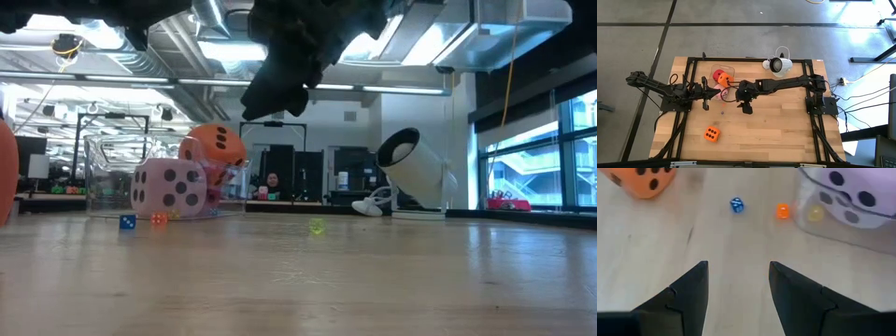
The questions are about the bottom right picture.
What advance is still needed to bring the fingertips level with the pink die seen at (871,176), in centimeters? 7.8 cm ahead.
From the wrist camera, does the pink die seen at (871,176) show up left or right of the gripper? Going by the photo, right.
